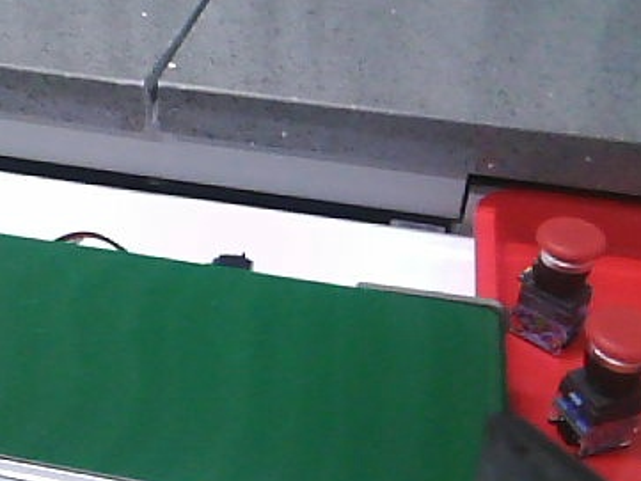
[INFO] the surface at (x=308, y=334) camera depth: 17 in
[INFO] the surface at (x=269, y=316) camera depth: 18 in
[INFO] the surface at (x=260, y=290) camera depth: 18 in
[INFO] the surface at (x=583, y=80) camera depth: 25 in
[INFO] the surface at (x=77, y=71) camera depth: 23 in
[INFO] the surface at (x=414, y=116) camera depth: 23 in
